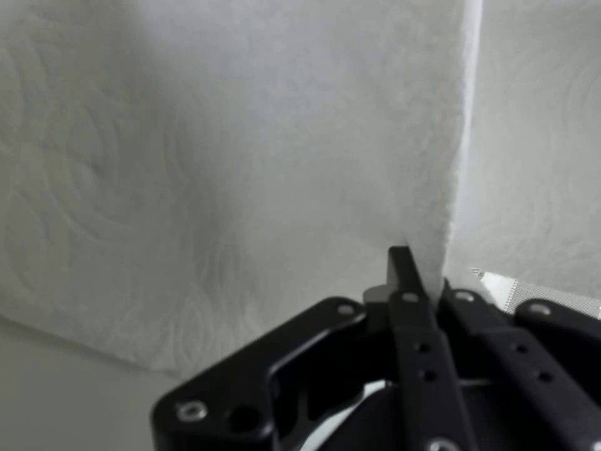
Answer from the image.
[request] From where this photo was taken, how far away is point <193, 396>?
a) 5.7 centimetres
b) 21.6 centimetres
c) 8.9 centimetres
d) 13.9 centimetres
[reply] c) 8.9 centimetres
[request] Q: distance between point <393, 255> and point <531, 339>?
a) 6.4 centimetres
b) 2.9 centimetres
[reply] a) 6.4 centimetres
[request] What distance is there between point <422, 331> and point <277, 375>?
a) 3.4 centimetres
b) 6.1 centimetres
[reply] a) 3.4 centimetres
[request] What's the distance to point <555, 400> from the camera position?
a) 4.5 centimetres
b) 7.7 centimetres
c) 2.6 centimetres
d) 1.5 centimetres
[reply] b) 7.7 centimetres
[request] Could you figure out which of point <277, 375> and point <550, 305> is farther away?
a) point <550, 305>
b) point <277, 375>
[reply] a) point <550, 305>
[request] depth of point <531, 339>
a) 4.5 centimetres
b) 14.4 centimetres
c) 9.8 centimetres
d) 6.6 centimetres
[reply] c) 9.8 centimetres
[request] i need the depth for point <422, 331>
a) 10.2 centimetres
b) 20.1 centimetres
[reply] a) 10.2 centimetres
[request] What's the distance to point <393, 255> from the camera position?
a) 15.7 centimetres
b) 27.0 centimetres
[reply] a) 15.7 centimetres
